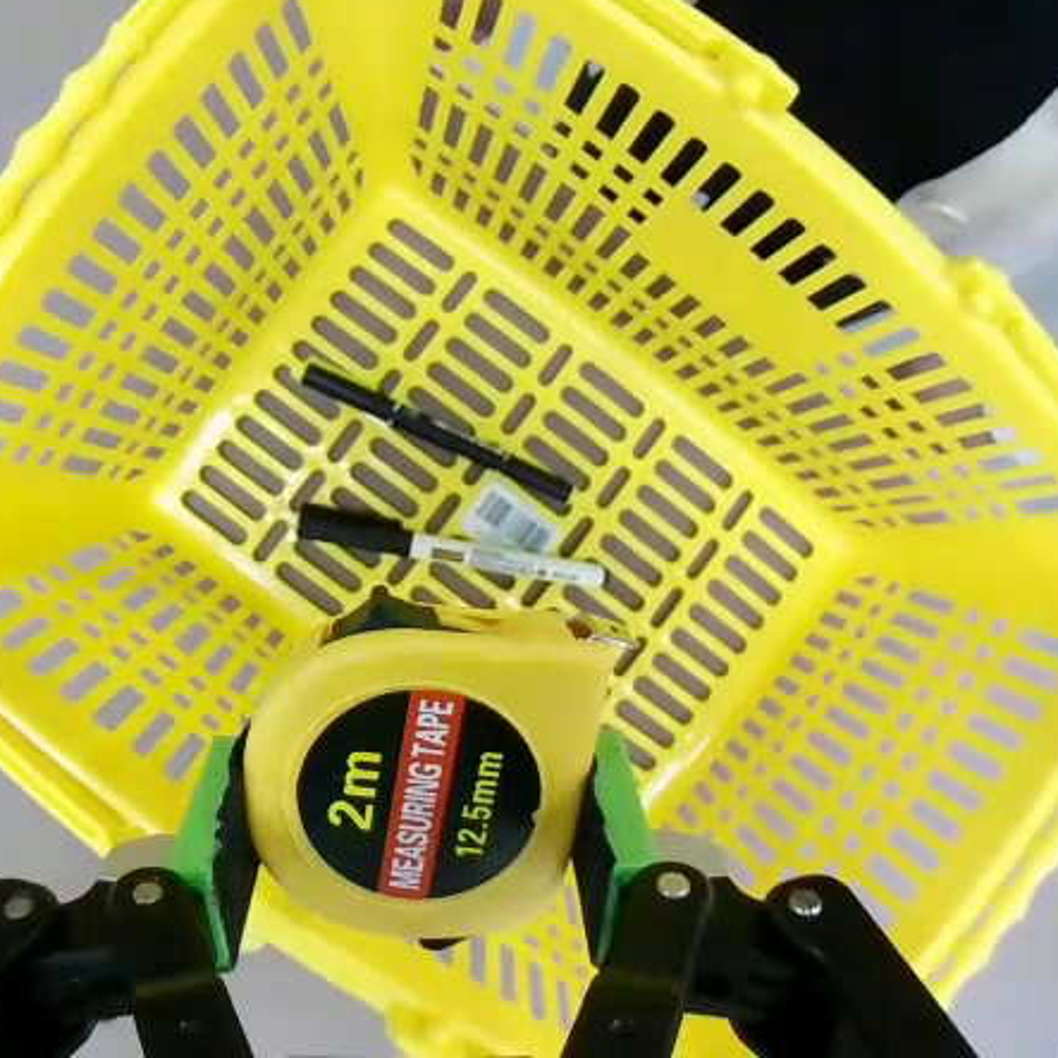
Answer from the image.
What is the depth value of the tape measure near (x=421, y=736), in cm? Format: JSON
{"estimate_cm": 13.0}
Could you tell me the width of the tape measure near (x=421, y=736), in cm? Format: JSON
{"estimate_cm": 5.4}
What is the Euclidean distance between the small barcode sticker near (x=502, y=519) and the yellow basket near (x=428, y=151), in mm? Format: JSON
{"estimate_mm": 160}
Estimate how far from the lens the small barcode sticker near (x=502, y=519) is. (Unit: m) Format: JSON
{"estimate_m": 0.379}
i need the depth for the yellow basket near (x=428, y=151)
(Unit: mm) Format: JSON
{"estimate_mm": 328}
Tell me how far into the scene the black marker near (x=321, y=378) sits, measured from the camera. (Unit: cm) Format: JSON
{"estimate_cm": 36.7}
